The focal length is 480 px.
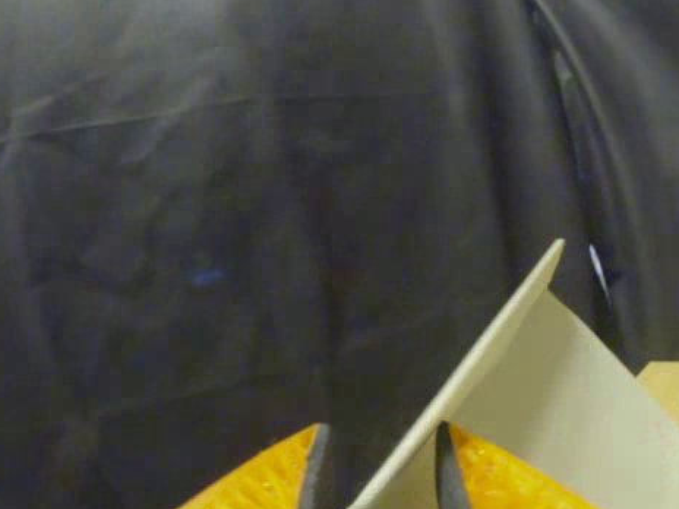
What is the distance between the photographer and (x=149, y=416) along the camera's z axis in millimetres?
585

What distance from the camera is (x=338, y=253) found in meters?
0.716

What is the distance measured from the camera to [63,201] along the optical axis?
22.07 inches

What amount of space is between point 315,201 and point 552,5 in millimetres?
850

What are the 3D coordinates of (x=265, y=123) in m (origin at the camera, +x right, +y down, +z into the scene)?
(-0.112, -0.219, 0.677)

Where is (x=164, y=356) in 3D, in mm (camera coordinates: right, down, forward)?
(-236, 156, 602)

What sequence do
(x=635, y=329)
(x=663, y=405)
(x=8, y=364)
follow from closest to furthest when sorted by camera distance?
(x=8, y=364)
(x=663, y=405)
(x=635, y=329)

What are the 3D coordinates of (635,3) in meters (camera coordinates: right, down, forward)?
(0.624, -0.625, 0.754)

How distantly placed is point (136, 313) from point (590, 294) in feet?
2.777

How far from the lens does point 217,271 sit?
642 millimetres

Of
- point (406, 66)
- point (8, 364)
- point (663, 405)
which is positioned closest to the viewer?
point (8, 364)

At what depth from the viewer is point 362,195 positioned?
743 millimetres

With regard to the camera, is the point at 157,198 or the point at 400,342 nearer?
the point at 157,198

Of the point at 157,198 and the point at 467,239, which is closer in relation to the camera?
the point at 157,198

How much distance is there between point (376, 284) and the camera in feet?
2.432

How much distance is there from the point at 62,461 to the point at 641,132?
1.237 m

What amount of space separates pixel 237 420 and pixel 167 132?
18.53 inches

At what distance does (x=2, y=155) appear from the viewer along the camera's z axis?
1.715ft

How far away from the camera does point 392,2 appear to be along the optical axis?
80.4cm

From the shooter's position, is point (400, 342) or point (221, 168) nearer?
point (221, 168)

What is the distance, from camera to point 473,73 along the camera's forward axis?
853 mm

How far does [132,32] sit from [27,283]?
1.420ft

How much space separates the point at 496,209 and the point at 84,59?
2.486 ft
